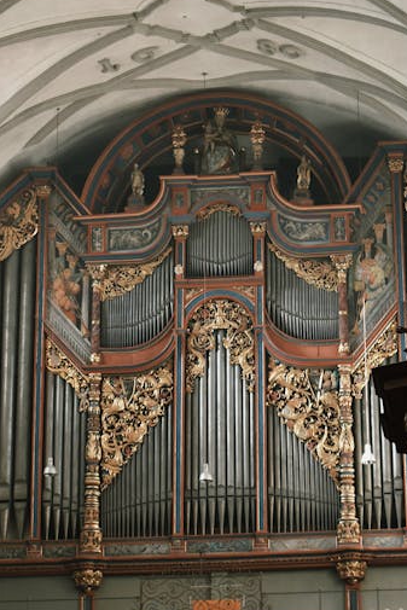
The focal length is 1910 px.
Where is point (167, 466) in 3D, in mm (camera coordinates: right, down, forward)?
(-441, 1976, 23530)

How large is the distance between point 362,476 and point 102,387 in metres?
3.45

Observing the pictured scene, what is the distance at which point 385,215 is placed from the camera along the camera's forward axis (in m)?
24.2

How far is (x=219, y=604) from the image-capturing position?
22.8 metres

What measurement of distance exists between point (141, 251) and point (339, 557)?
4731 mm

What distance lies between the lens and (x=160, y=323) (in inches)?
952

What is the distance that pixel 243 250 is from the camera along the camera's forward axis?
24.4 meters

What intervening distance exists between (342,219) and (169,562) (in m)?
4.83

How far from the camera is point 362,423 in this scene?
23.4 metres

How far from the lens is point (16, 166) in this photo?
82.5 ft

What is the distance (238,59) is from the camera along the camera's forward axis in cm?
2434

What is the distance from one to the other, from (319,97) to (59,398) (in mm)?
5186

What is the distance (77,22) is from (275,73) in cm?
292

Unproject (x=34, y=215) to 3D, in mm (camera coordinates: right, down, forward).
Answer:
(-2192, -1160, 24795)

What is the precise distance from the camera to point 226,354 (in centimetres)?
2393

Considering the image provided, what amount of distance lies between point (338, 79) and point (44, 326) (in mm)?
4866

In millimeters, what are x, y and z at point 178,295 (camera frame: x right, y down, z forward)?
(-320, -123, 24128)

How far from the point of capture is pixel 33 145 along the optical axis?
25057 mm
